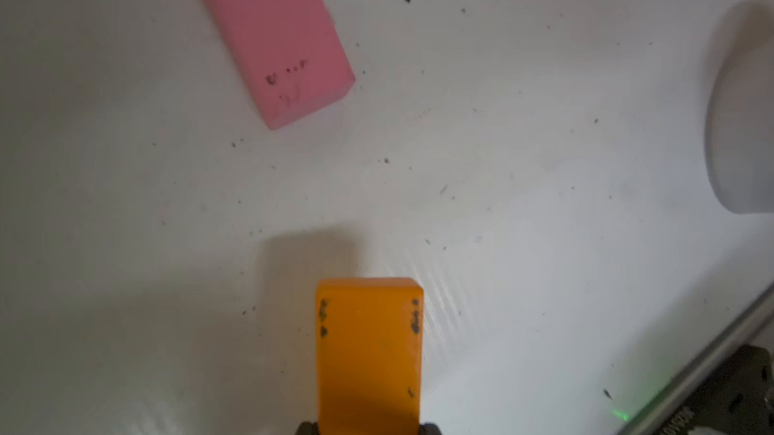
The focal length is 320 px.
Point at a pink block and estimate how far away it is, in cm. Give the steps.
Position in the image: (280, 43)
Opposite edges: (231, 53), (325, 5)
Apparent size = √((325 − 231)² + (53 − 5)²) = 106 px
Real size ≈ 3.0 cm
Depth = focal length × real size / apparent size = 320 × 3.0 / 106 = 9.1 cm
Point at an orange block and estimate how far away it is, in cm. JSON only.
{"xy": [369, 371], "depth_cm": 8.2}
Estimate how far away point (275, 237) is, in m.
0.103
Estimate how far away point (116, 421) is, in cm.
9.3
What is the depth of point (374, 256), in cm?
11.5
